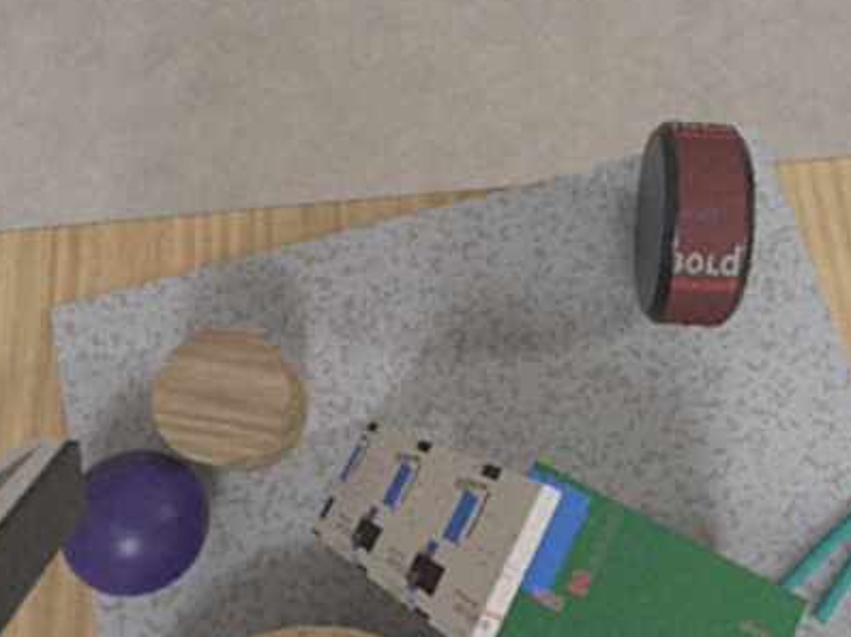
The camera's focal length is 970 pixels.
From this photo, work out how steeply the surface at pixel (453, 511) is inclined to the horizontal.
59°
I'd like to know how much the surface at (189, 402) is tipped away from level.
0°
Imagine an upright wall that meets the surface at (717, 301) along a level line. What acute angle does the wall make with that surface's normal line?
64°
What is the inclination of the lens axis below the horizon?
77°
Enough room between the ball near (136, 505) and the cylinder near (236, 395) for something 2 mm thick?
Yes
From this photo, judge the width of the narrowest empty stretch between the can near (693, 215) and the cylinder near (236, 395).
147 mm
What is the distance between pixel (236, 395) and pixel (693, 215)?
190 mm
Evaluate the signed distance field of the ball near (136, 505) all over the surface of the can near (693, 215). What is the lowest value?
193 mm
